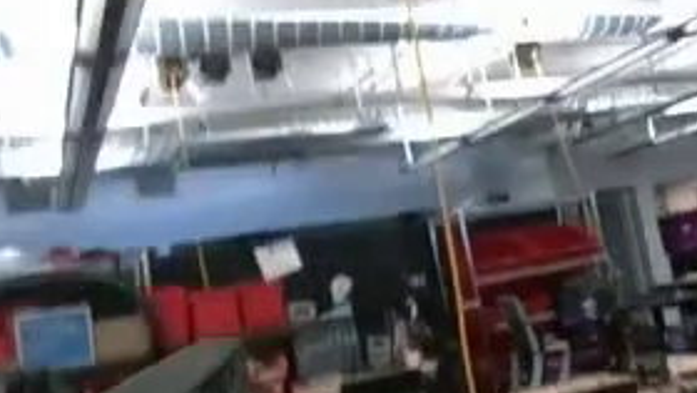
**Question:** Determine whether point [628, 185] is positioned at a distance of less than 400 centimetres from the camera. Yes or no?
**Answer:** No.

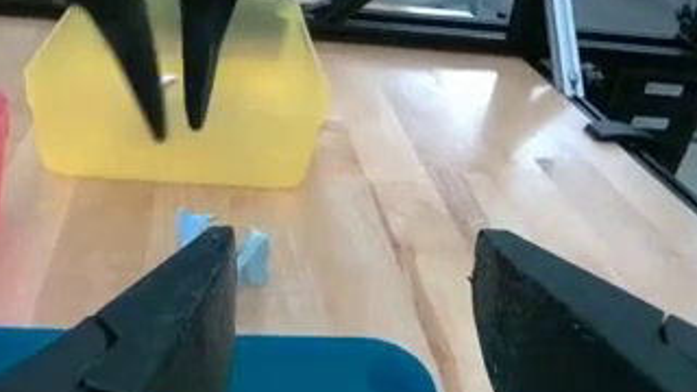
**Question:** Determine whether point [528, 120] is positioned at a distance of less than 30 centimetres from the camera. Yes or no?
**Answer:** No.

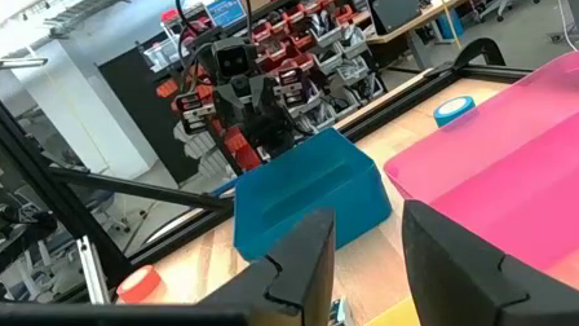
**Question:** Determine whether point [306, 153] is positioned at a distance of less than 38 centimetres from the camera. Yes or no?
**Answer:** No.

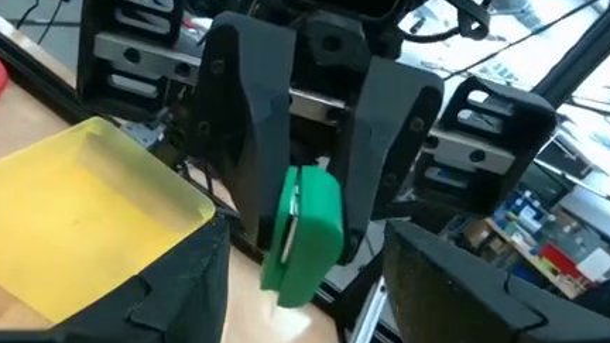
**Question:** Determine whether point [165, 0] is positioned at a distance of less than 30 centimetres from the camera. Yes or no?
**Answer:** Yes.

